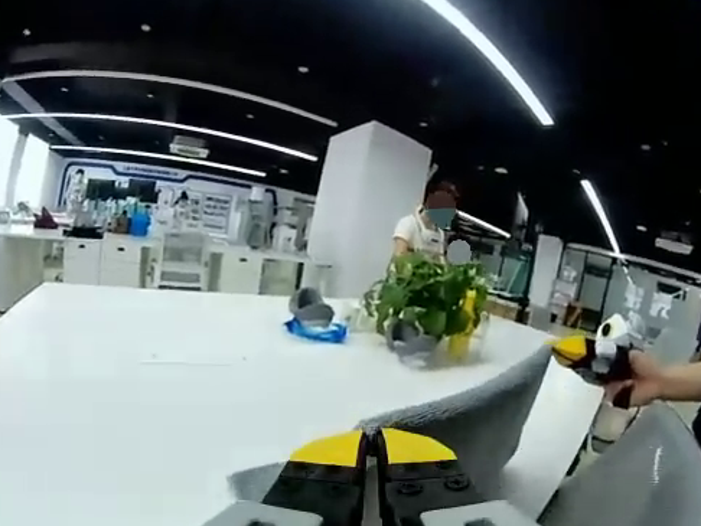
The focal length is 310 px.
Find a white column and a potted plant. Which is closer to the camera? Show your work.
White column: pixel (375, 167), depth: about 350.7 cm
Potted plant: pixel (427, 300), depth: about 85.5 cm
Depths: 85.5 < 350.7
Closer to the camera: potted plant
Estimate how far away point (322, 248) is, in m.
3.863
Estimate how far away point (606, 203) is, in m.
3.742
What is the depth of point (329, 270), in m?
3.584
